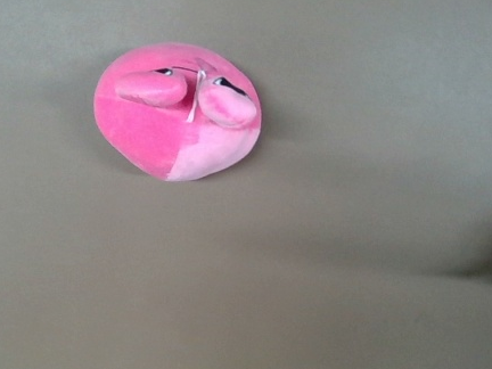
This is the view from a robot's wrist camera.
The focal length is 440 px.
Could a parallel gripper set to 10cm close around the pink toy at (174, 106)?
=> No
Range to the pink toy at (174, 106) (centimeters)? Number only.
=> 40.8
